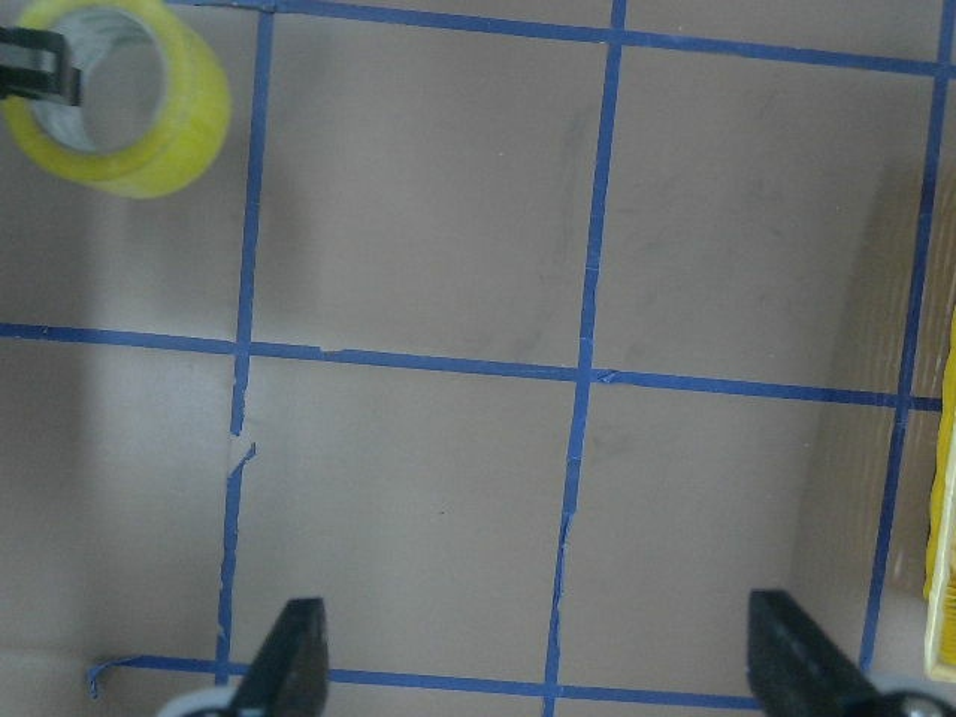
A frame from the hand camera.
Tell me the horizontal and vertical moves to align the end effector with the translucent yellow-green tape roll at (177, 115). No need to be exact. 189 mm left, then 173 mm up
